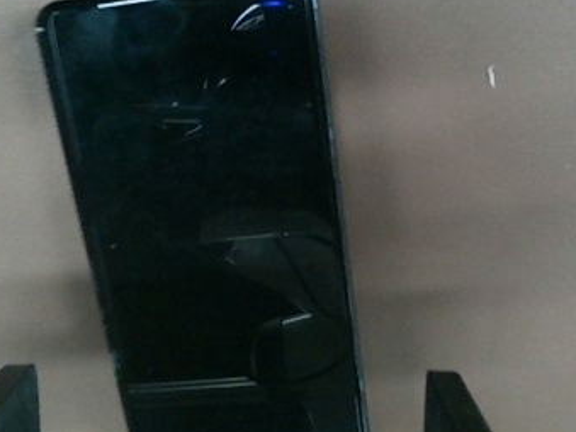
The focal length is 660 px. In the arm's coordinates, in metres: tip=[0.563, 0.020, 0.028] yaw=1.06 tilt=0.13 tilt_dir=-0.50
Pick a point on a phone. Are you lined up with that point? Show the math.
Phone: at (196, 228)
Where the gripper would land: (241, 348)
Offset right in the picture ~ -0.010 m
Offset up in the picture ~ 0.036 m
Picture right, in the arm's axes = (cos(yaw), sin(yaw)) = (cos(1.06), sin(1.06)) = (0.489, 0.872)
Picture up, in the arm's axes = (-sin(yaw), cos(yaw)) = (-0.872, 0.489)
Move = offset right * picture right + offset up * picture up = -0.010 * (0.489, 0.872) + 0.036 * (-0.872, 0.489) = (-0.036, 0.009) m
Target = tip + move = (0.563, 0.020) + (-0.036, 0.009) = (0.527, 0.029) m
Distance to move = sqrt((-0.036)**2 + 0.009**2) = 0.037 m
Lined up (within 0.02 m)? 0.037 >= 0.02, so no
